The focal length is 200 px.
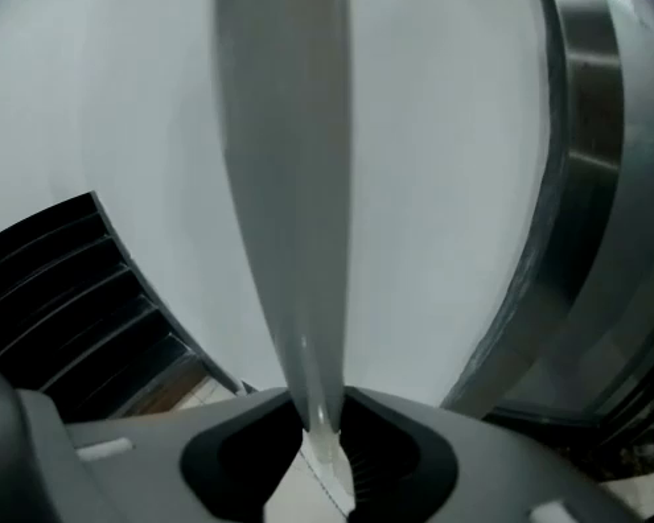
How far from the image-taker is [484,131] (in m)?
0.18

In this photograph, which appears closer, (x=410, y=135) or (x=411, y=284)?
(x=410, y=135)

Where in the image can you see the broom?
(282,151)

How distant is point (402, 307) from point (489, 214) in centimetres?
17.8

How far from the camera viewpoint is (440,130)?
0.20 m

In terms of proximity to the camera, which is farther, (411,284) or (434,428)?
(411,284)

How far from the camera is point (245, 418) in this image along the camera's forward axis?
6.2 cm

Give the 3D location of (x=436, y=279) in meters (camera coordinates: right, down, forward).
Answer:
(0.154, 0.022, 0.260)

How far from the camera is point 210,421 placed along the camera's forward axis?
54 mm

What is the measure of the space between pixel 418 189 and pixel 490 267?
0.467 ft

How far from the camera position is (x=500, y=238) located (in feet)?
0.69

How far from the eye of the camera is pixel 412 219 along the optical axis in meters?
0.25

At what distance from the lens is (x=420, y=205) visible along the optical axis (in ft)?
0.79

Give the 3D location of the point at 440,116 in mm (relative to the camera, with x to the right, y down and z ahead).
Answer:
(133, -177, 197)

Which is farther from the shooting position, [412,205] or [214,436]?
[412,205]

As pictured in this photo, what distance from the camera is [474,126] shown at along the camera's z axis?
18.4 cm

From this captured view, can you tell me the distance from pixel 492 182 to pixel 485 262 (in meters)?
0.10
